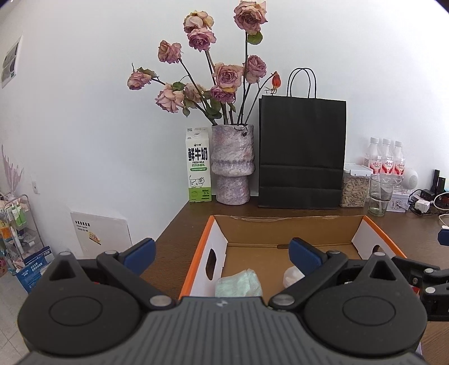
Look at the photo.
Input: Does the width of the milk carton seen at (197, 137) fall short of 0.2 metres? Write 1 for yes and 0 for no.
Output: 1
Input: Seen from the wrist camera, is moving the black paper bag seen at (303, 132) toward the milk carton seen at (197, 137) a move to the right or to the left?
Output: left
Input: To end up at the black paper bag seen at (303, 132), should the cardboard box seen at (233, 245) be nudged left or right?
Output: right
